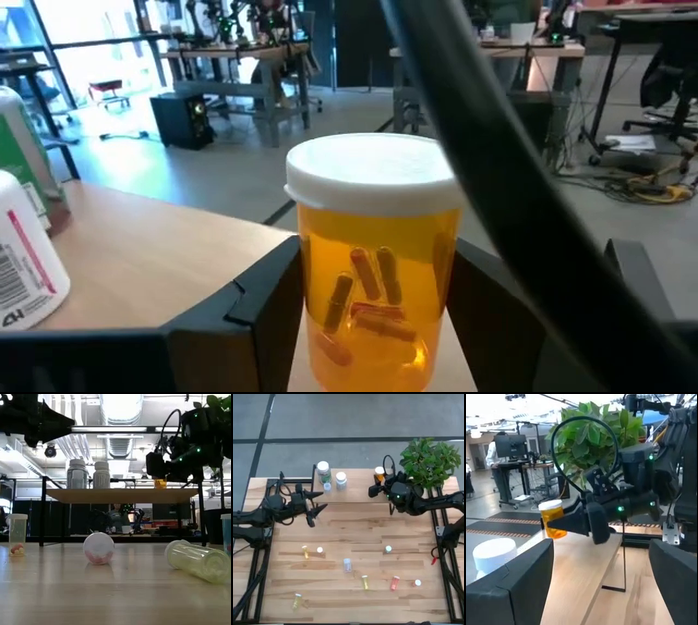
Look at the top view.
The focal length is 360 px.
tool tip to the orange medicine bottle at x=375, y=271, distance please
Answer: around 32 millimetres
